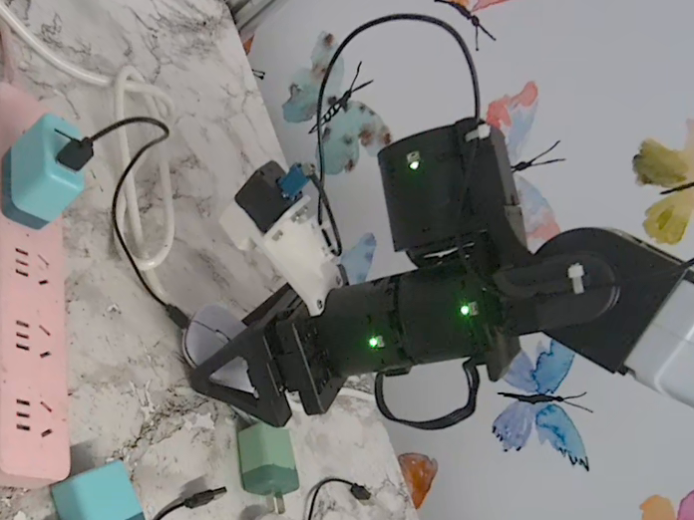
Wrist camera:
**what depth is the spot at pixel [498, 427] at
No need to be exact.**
Close to 0.76 meters.

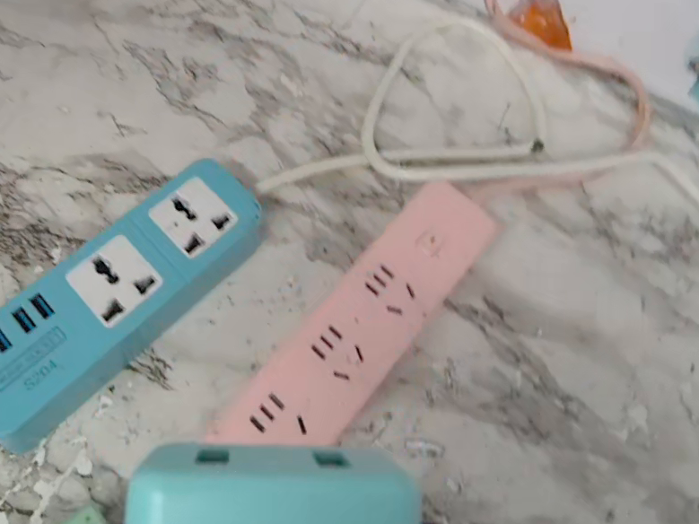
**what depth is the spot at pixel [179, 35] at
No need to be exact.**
Close to 0.39 meters.

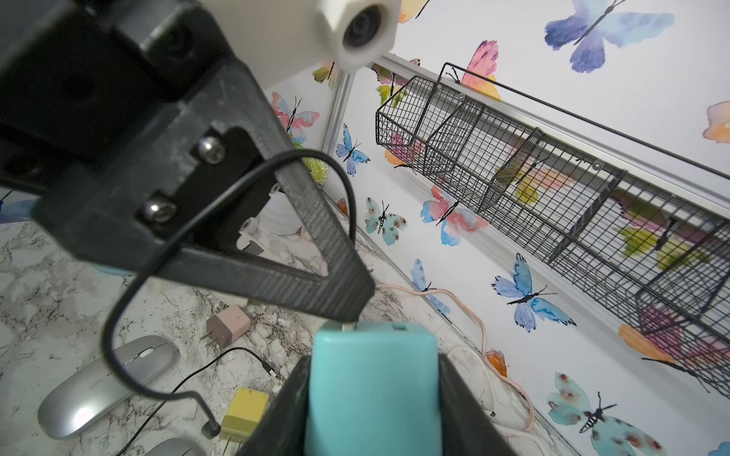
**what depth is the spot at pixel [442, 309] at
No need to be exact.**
Close to 0.60 meters.

